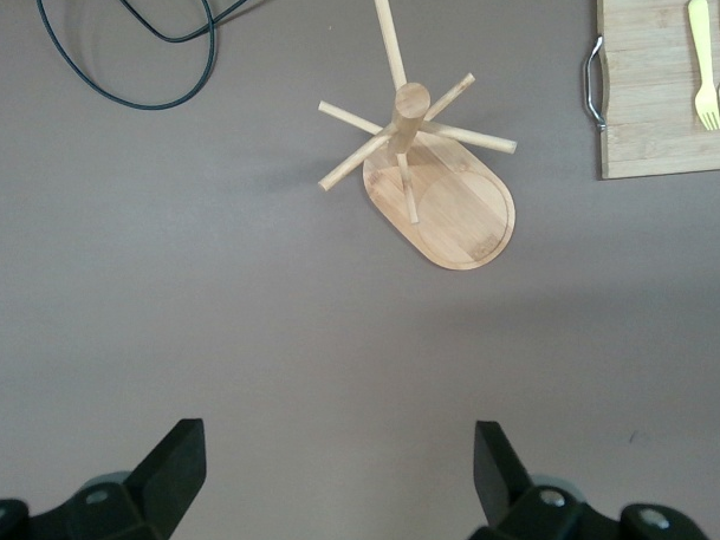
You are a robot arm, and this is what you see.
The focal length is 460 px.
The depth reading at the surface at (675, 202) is 59.4 centimetres.
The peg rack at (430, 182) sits 59.3 centimetres from the camera.
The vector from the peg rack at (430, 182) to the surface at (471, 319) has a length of 19.2 centimetres.
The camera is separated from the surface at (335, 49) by 58.9 centimetres.
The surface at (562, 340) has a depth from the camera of 61.8 centimetres.
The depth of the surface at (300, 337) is 62.9 centimetres.
